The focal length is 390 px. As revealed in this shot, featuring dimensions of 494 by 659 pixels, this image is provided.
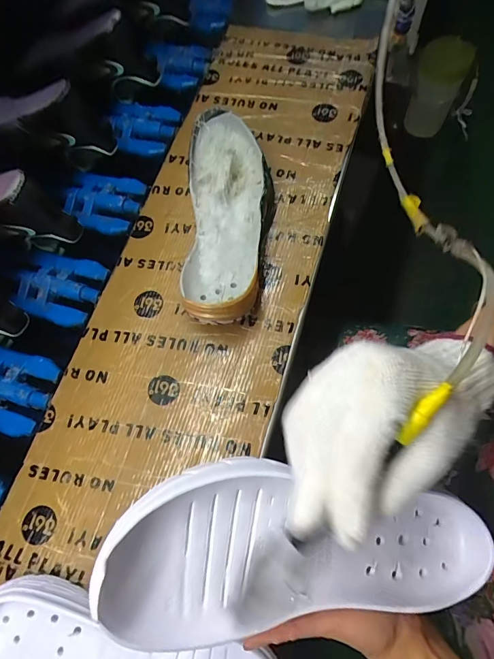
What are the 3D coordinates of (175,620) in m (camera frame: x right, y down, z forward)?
(-0.040, 0.162, 0.216)

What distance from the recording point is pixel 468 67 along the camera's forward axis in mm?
585

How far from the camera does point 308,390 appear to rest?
23.5 cm

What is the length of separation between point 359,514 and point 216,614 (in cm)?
11.2

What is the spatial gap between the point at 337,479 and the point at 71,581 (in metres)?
0.301

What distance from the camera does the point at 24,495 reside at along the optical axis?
38.3cm

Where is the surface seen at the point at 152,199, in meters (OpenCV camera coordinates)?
(-0.120, -0.165, 0.495)

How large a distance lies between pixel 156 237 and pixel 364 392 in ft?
1.179

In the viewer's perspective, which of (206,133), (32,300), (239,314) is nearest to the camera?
(239,314)

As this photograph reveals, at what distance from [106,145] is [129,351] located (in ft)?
1.007

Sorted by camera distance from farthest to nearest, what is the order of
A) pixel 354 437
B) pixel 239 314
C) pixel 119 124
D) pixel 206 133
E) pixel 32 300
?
pixel 119 124, pixel 32 300, pixel 206 133, pixel 239 314, pixel 354 437

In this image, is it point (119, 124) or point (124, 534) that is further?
point (119, 124)

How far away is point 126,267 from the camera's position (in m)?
0.468

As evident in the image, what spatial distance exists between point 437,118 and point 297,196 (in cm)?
36.9

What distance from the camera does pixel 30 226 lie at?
47.0 centimetres

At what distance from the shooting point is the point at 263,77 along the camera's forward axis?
553mm

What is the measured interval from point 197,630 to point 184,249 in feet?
1.212

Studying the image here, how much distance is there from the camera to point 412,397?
0.196 m

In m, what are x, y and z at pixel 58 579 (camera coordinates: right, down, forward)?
(-0.170, 0.224, 0.350)

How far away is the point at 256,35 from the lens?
574 millimetres

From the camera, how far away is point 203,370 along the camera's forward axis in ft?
1.354

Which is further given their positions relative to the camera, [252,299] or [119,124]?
[119,124]

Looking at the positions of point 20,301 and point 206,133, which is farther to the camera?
point 20,301
